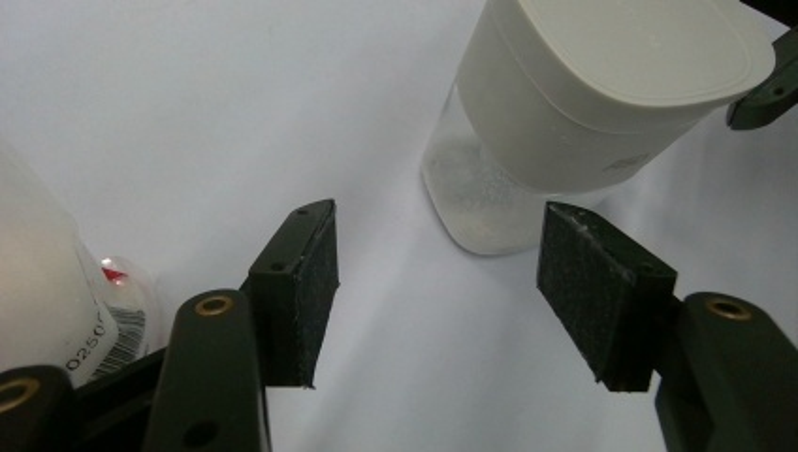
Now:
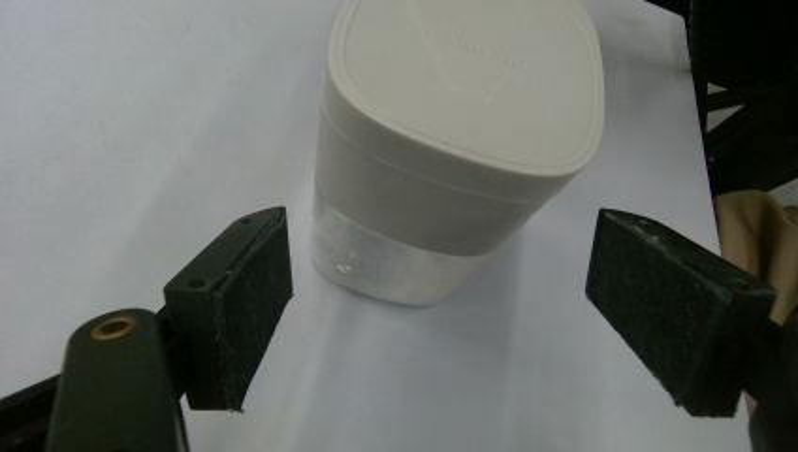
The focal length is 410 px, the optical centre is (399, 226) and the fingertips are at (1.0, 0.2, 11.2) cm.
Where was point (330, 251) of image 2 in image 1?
[443, 167]
